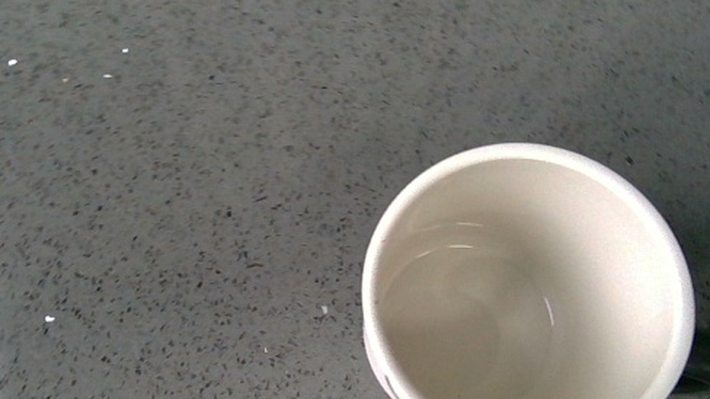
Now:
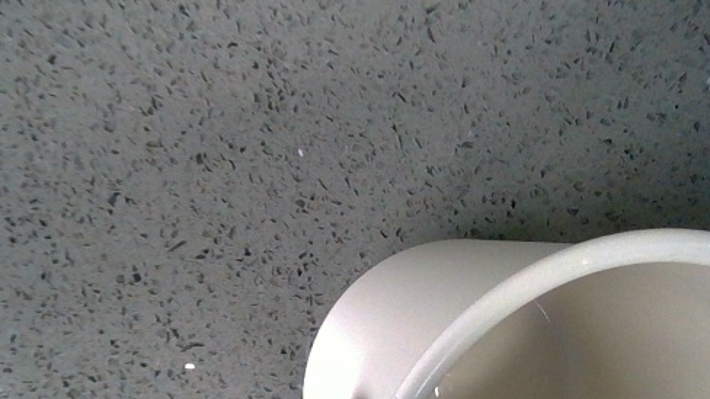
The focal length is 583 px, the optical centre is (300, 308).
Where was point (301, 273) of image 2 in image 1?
[339, 227]
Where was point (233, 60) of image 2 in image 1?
[322, 95]
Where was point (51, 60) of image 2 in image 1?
[211, 77]
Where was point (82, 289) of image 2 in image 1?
[192, 212]
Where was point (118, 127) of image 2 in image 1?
[242, 120]
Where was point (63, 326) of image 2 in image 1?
[173, 233]
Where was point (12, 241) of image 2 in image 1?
[156, 174]
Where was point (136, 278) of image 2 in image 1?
[229, 211]
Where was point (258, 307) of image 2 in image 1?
[305, 245]
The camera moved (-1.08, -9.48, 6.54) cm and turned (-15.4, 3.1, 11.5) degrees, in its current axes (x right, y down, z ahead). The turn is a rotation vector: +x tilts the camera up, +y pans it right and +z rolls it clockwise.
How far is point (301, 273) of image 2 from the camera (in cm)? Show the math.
Match in image 1: (339, 227)
Lens distortion: small
Corrected for the turn = (339, 227) rotated by (15.4, -3.1, -11.5) degrees = (274, 55)
Parallax in y = 55 - 273 = -218 px
Pixels from centre = 55 - 308 = -253 px
Depth = (focal length * move down - pixels from centre * move ahead) / parallax = (583 * (-9.48) - (-253) * 6.54) / (-218) = (-5526.84 - (-1654.62)) / (-218) = -3872.22 / (-218) = 17.8 cm
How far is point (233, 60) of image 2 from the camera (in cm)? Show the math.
Match in image 1: (322, 95)
Lens distortion: small
Corrected for the turn = (322, 95) rotated by (15.4, -3.1, -11.5) degrees = (224, -104)
Parallax in y = -104 - 60 = -164 px
Pixels from centre = -104 - 308 = -412 px
Depth = (focal length * move down - pixels from centre * move ahead) / parallax = (583 * (-9.48) - (-412) * 6.54) / (-164) = (-5526.84 - (-2694.48)) / (-164) = -2832.36 / (-164) = 17.3 cm
